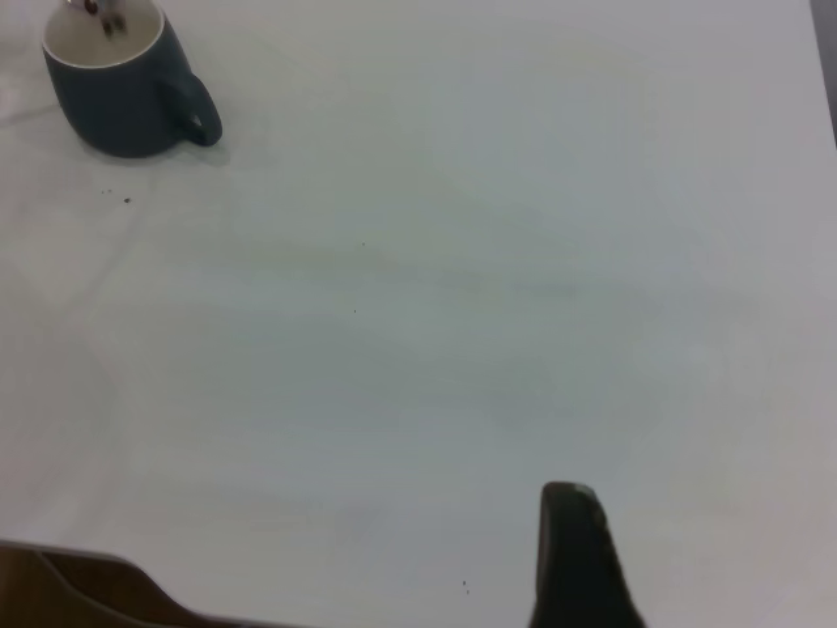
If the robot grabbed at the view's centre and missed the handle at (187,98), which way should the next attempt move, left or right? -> Left
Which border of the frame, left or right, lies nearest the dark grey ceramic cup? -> Left
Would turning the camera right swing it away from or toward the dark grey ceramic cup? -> Away from
